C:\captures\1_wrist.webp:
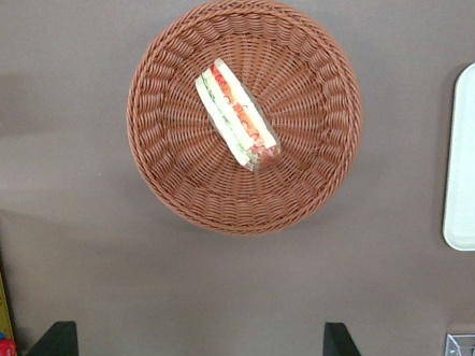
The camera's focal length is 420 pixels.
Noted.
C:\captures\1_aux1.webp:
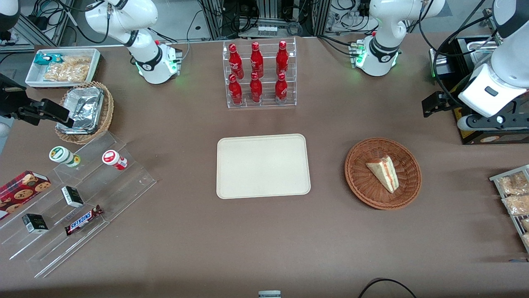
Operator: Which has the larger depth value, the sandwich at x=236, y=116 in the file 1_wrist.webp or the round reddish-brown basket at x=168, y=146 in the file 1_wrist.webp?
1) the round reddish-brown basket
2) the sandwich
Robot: 1)
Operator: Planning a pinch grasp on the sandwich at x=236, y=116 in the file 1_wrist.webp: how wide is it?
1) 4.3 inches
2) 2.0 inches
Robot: 2)
